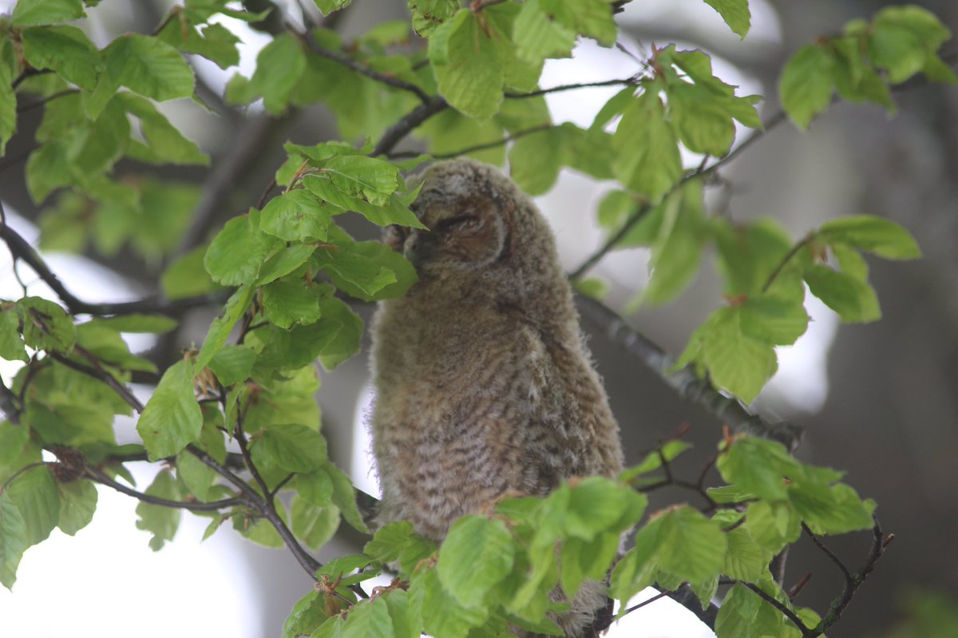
<question>Give an estimate of the overall length of the tawny owl. Use a full sentence.</question>
<answer>The physical length of the tawny owl comes to roughly 0.260 metres.</answer>
<question>Width across the tawny owl, please. Use a full sentence.</question>
<answer>The tawny owl has a width of 0.113 metres.</answer>
<question>Give me the range from the camera to the tawny owl. Use a full sentence.</question>
<answer>The estimated depth of the tawny owl from the camera is 0.753 metres.</answer>
